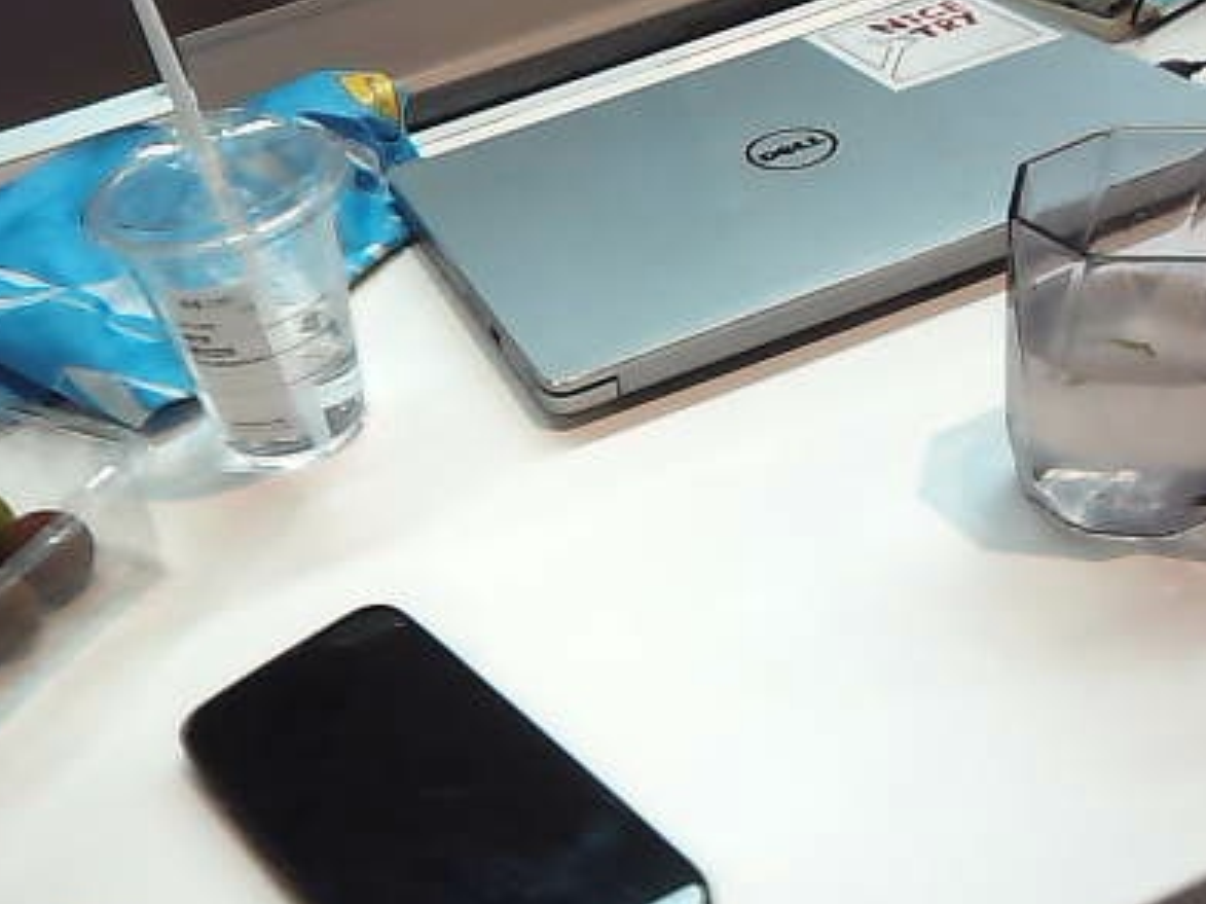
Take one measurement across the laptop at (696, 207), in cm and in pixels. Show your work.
Real span ≈ 32.5 cm
Edges: (460, 297), (1115, 50)
Span in pixels = √((1115 - 460)² + (297 - 50)²) = 700 px
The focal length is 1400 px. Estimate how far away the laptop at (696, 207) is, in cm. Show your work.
Depth = focal length · real span / span in pixels = 1400 · 32.5 / 700 = 65.0 cm
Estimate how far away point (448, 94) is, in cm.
81.3
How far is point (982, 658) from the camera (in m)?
0.407
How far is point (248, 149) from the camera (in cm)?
50.2
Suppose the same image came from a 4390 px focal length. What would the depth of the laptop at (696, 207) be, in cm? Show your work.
Depth = focal length · real span / span in pixels = 4390 · 32.5 / 700 = 203.8 cm
